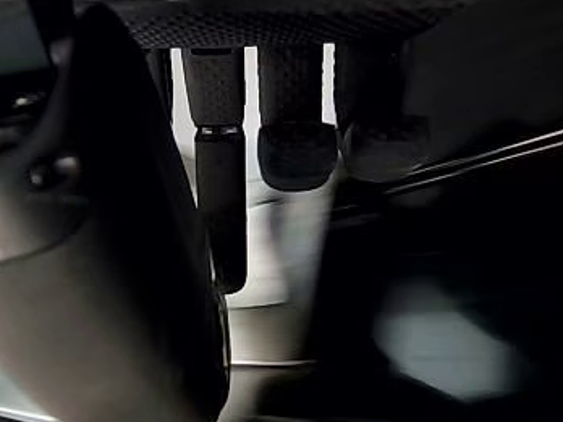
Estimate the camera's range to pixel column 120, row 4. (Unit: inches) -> 2.6
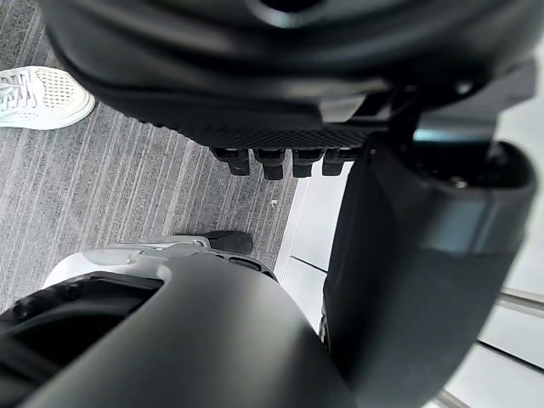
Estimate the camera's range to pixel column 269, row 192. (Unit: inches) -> 25.0
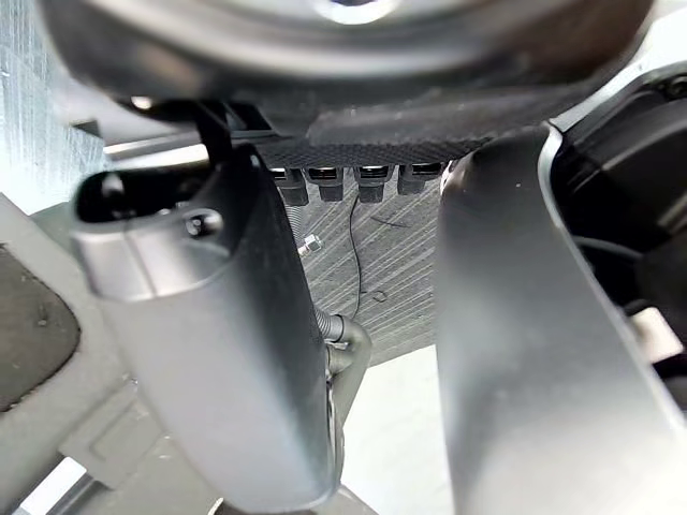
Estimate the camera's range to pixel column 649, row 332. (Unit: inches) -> 2.6
